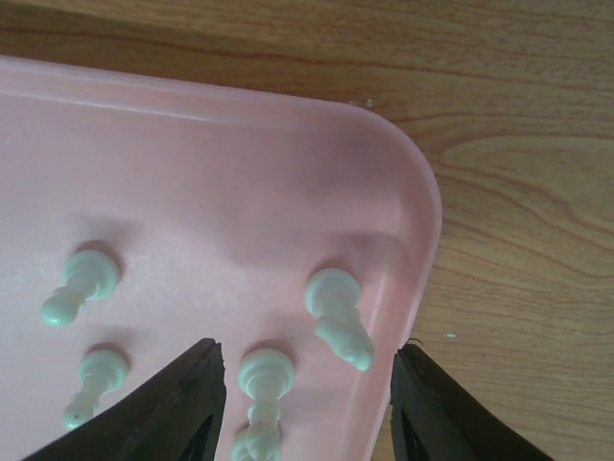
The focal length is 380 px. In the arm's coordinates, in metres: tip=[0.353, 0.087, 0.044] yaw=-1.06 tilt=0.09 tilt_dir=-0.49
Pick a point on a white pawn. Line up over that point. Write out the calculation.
White pawn: pixel (90, 274)
Where the gripper would land: (306, 303)
Offset right in the picture ≈ -0.063 m
Offset up in the picture ≈ 0.015 m
Picture right, in the arm's axes = (cos(yaw), sin(yaw)) = (cos(-1.06), sin(-1.06)) = (0.489, -0.872)
Picture up, in the arm's axes = (-sin(yaw), cos(yaw)) = (0.872, 0.489)
Move = offset right · picture right + offset up · picture up = -0.063 · (0.489, -0.872) + 0.015 · (0.872, 0.489) = (-0.018, 0.062) m
Target = tip + move = (0.353, 0.087) + (-0.018, 0.062) = (0.335, 0.149) m
Distance to move = √((-0.018)² + 0.062²) = 0.065 m
Lined up to begin with (within 0.02 m)? 0.065 ≥ 0.02, so no
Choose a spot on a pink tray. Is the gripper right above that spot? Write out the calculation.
Pink tray: pixel (224, 192)
Where the gripper would land: (306, 303)
Offset right in the picture ≈ -0.023 m
Offset up in the picture ≈ 0.037 m
Picture right, in the arm's axes = (cos(yaw), sin(yaw)) = (cos(-1.06), sin(-1.06)) = (0.489, -0.872)
Picture up, in the arm's axes = (-sin(yaw), cos(yaw)) = (0.872, 0.489)
Move = offset right · picture right + offset up · picture up = -0.023 · (0.489, -0.872) + 0.037 · (0.872, 0.489) = (0.021, 0.038) m
Target = tip + move = (0.353, 0.087) + (0.021, 0.038) = (0.374, 0.125) m
Distance to move = √(0.021² + 0.038²) = 0.043 m
Lined up (within 0.02 m)? 0.043 ≥ 0.02, so no
